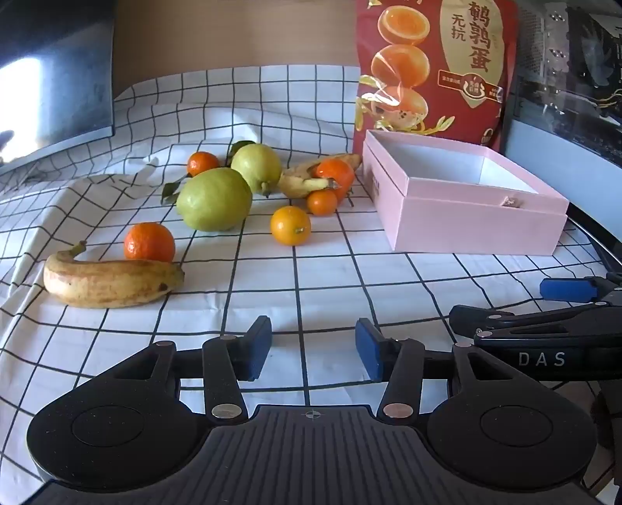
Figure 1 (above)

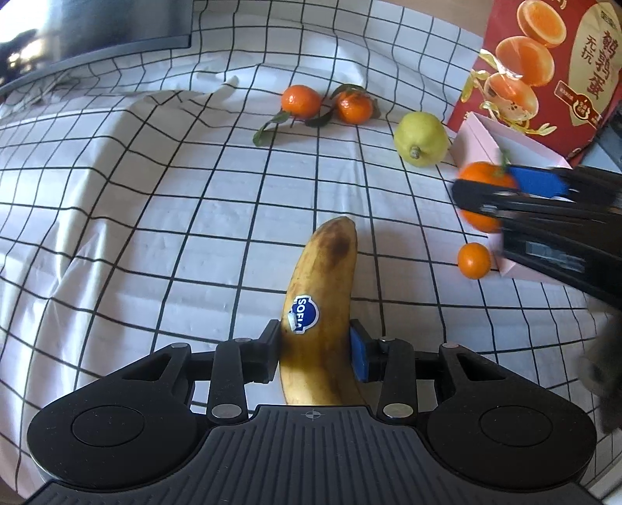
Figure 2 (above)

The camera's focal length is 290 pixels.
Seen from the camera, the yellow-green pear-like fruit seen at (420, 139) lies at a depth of 25.4 cm.
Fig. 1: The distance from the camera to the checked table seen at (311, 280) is 20.9 cm.
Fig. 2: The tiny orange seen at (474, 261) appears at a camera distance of 20.0 cm.
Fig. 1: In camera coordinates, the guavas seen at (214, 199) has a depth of 23.2 cm.
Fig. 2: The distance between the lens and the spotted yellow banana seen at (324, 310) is 13.6 cm.
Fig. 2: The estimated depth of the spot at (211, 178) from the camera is 23.9 cm.
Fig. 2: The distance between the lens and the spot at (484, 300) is 20.6 cm.
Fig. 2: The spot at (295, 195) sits 24.0 cm from the camera.
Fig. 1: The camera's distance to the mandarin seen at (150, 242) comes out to 18.8 cm.
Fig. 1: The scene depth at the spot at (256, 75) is 41.5 cm.
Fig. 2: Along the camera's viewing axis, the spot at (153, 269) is 18.1 cm out.
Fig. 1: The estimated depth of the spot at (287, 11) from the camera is 35.5 cm.
